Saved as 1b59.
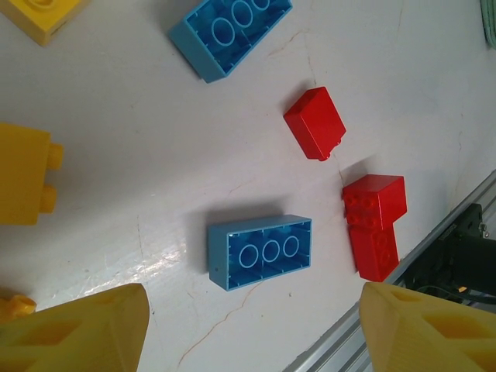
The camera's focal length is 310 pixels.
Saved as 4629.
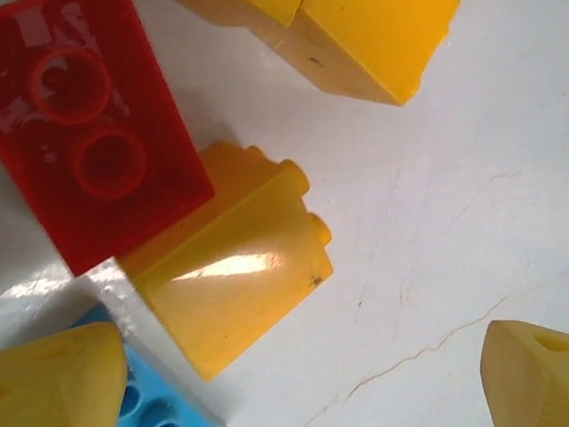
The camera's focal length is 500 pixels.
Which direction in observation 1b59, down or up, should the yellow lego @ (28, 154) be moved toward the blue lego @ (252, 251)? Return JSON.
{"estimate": "down"}

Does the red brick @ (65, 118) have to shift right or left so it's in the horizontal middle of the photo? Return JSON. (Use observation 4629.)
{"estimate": "right"}

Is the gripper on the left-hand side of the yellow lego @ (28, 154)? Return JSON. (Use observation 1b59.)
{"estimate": false}

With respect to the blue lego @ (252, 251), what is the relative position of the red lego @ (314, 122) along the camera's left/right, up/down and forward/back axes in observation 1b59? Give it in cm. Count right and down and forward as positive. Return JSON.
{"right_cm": 4.1, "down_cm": -7.9, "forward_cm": 2.8}

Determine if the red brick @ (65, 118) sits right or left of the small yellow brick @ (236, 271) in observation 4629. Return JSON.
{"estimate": "left"}

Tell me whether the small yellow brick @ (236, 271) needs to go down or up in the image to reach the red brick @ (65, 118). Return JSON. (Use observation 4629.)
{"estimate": "up"}

